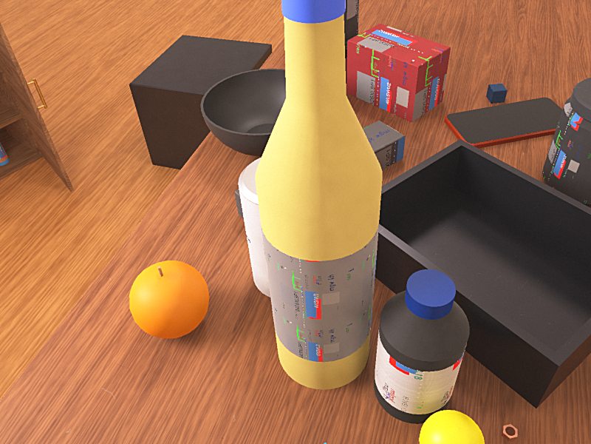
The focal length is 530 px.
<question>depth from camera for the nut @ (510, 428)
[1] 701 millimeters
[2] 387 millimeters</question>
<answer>[2]</answer>
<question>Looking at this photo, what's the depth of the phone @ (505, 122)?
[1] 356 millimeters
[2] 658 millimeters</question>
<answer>[2]</answer>
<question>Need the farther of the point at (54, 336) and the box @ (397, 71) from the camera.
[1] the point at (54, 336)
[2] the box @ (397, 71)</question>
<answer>[2]</answer>
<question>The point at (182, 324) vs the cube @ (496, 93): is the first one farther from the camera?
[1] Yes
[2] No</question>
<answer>[2]</answer>
